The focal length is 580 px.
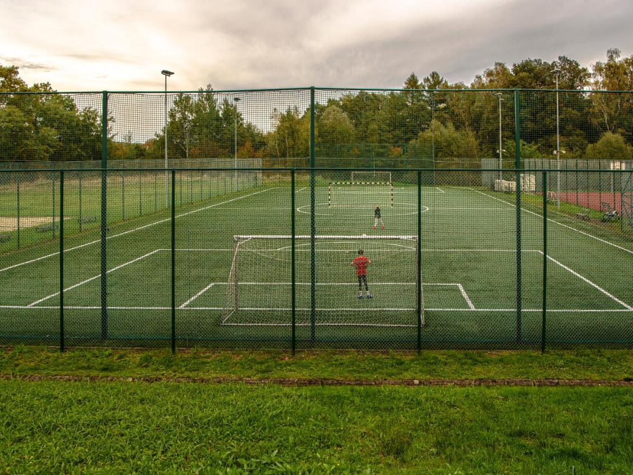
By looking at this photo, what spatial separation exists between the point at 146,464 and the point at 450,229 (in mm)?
15444

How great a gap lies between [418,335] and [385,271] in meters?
6.09

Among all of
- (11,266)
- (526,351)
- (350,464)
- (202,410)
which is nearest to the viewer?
(350,464)

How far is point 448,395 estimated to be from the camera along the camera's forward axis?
7313 mm

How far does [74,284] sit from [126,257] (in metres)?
3.29

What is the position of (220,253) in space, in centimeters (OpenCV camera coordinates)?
(-289, 48, 1748)

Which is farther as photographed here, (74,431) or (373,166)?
(373,166)

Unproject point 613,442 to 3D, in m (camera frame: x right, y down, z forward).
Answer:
(3.05, 2.10, 5.93)

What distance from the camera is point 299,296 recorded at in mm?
12691

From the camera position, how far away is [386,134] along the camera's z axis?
421 inches

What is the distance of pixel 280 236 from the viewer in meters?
10.9

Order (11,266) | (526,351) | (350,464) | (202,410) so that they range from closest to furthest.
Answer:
1. (350,464)
2. (202,410)
3. (526,351)
4. (11,266)

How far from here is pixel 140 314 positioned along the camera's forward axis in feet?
37.3

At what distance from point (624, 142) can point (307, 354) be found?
722cm

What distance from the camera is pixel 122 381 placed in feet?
25.7

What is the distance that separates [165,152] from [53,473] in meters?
6.45

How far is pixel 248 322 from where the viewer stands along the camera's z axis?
10.8 meters

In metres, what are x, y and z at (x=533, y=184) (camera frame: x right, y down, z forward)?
(5.45, -1.33, 14.54)

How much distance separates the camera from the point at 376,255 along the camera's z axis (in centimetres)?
1697

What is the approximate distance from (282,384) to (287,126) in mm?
4798

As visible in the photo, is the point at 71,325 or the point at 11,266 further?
the point at 11,266

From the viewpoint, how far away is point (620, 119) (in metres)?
10.7

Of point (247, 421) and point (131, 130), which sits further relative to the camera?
point (131, 130)
